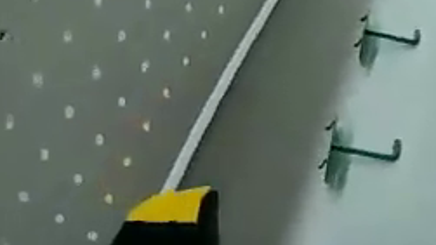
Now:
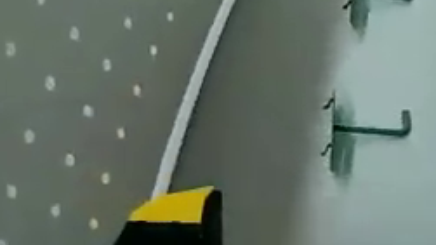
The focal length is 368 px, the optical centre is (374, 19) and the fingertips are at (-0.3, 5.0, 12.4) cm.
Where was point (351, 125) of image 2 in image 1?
[348, 146]
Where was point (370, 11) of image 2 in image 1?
[379, 51]
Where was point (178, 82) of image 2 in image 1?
[199, 95]
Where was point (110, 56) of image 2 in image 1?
[148, 59]
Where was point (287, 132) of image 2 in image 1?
[291, 147]
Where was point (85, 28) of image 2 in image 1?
[131, 33]
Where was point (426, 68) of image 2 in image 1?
[422, 105]
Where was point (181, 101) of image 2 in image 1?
[199, 114]
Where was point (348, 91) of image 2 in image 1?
[350, 118]
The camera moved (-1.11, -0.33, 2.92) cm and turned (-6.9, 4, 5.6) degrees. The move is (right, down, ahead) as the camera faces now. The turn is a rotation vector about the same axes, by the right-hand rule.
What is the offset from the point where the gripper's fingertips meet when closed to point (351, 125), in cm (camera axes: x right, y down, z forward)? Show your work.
Same point in image 1: (348, 146)
Lens distortion: too large to triangulate
Depth by eye ≈ 19.5 cm
Right of the camera ≈ -1.2 cm
Down from the camera ≈ 5.8 cm
Offset = (right, down, depth) - fingertips = (-1.2, 5.8, 19.5) - (-0.3, 5.0, 12.4) = (-0.9, 0.8, 7.1) cm
Between the fingers? no
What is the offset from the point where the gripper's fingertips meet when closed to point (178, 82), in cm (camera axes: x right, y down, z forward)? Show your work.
Same point in image 1: (199, 95)
Lens distortion: too large to triangulate
Depth by eye ≈ 20.4 cm
Right of the camera ≈ -12.2 cm
Down from the camera ≈ 3.9 cm
Offset = (right, down, depth) - fingertips = (-12.2, 3.9, 20.4) - (-0.3, 5.0, 12.4) = (-11.9, -1.1, 8.0) cm
Between the fingers? no
